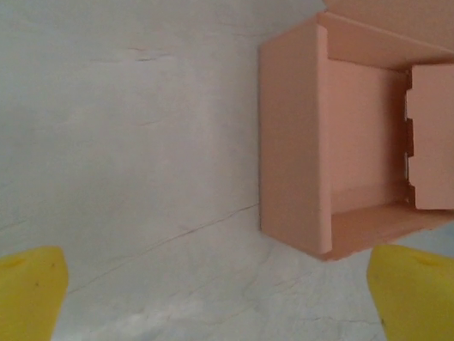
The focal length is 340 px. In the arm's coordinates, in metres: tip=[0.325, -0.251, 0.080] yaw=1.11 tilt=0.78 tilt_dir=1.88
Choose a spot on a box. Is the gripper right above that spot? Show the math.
Box: pixel (356, 143)
Spot straight below the gripper: (133, 226)
Error right in the picture: about 0.154 m
Error up in the picture: about 0.036 m
Picture right, in the arm's axes = (cos(yaw), sin(yaw)) = (cos(1.11), sin(1.11)) = (0.445, 0.896)
Picture up, in the arm's axes = (-sin(yaw), cos(yaw)) = (-0.896, 0.445)
Move = error right * picture right + error up * picture up = 0.154 * (0.445, 0.896) + 0.036 * (-0.896, 0.445) = (0.036, 0.154) m
New position = tip + move = (0.325, -0.251) + (0.036, 0.154) = (0.361, -0.097) m
Distance to move = sqrt(0.036^2 + 0.154^2) = 0.158 m
Lined up (within 0.02 m)? 0.158 >= 0.02, so no
